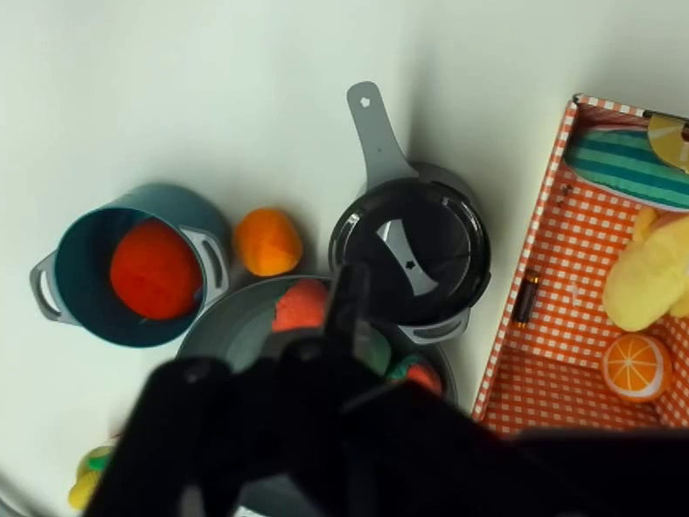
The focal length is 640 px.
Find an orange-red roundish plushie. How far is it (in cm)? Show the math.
Pixel: (153, 268)
Opposite edges: (121, 239), (191, 308)
Apparent span = √((191 - 121)² + (308 - 239)²) = 98 px
True span ≈ 7.4 cm
Depth = focal length · true span / apparent span = 640 · 7.4 / 98 = 48.3 cm
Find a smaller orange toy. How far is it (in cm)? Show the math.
Pixel: (635, 360)
Opposite edges: (602, 368), (672, 368)
Apparent span = 672 - 602 = 70 px
True span ≈ 5.4 cm
Depth = focal length · true span / apparent span = 640 · 5.4 / 70 = 49.4 cm
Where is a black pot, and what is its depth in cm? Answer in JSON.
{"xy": [409, 229], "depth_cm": 45.0}
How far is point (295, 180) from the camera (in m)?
0.54
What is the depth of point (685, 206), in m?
0.43
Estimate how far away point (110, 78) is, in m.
0.52
